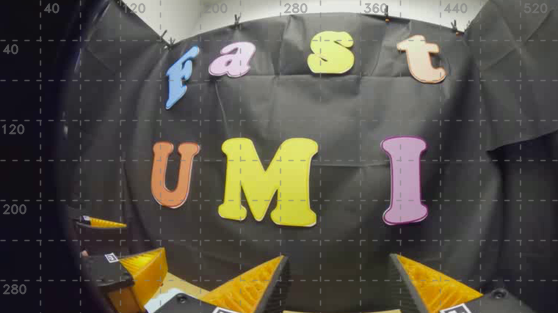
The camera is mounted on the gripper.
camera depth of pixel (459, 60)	0.675m
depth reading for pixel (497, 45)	0.539m
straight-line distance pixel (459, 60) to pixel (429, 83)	0.246m
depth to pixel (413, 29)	0.759m
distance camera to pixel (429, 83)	0.680m
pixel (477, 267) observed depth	0.487m
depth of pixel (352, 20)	0.815m
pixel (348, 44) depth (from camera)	0.791m
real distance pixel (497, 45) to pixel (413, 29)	0.403m
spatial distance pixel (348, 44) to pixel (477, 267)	1.088m
